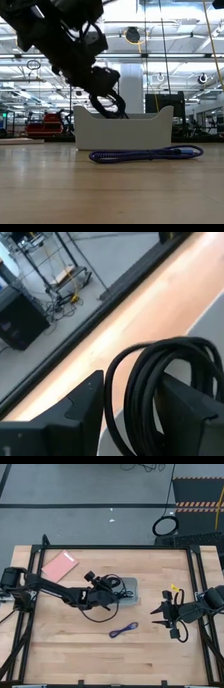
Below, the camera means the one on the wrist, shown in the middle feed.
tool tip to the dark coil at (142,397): 19 mm
